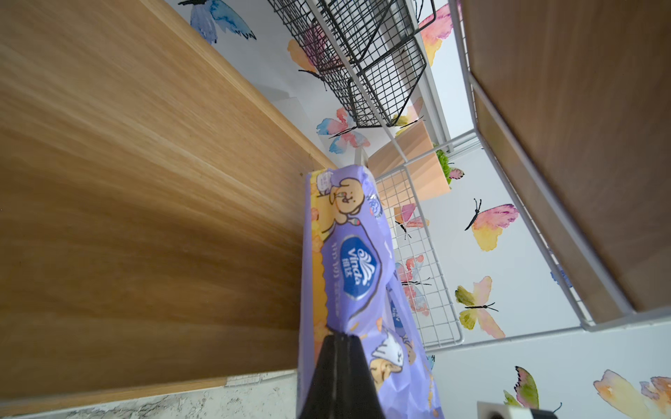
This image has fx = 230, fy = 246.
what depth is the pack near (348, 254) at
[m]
Close to 0.098 metres.
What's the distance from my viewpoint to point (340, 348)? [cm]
7.2 centimetres.
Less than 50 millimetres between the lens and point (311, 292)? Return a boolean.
false
